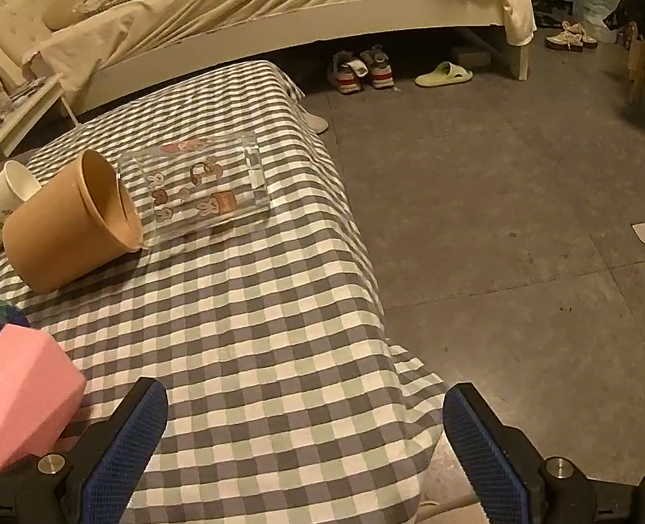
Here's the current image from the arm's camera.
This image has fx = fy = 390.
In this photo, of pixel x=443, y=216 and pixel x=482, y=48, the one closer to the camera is pixel x=443, y=216.
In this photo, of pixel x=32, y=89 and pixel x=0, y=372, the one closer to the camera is pixel x=0, y=372.
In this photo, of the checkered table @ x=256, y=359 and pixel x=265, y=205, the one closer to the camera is the checkered table @ x=256, y=359.
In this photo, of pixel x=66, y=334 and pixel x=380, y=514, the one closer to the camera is pixel x=380, y=514.
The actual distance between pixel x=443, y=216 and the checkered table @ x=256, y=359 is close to 833 mm.
